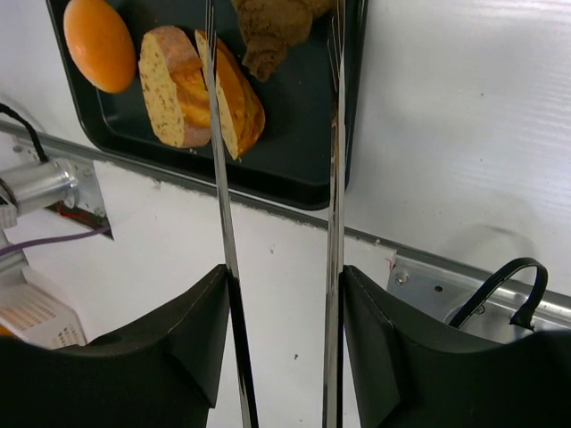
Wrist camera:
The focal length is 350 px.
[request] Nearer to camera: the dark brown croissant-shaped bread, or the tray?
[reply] The dark brown croissant-shaped bread.
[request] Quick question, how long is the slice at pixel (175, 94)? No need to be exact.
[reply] 105 mm.
